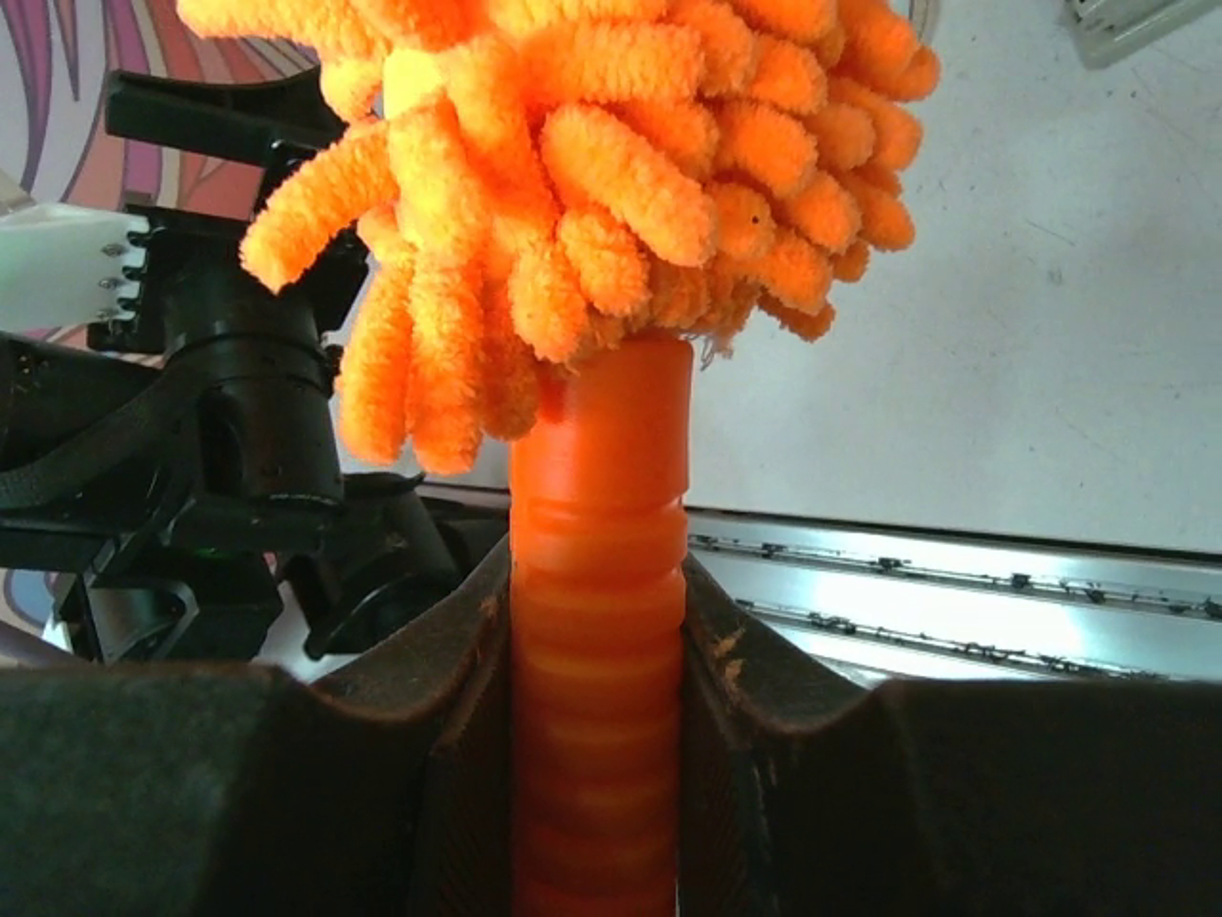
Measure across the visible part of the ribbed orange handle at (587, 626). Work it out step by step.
True size ≈ 2.2 cm
Opposite edges: (513, 624), (679, 629)
Apparent size = √((679 − 513)² + (629 − 624)²) = 166 px
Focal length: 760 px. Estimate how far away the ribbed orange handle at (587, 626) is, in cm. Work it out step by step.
Depth = focal length × true size ÷ apparent size = 760 × 2.2 ÷ 166 = 10.1 cm
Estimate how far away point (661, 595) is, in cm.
9.9
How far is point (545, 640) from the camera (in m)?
0.097
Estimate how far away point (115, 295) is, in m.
0.298
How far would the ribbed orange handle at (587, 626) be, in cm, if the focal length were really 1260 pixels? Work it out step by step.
Depth = focal length × true size ÷ apparent size = 1260 × 2.2 ÷ 166 = 16.7 cm
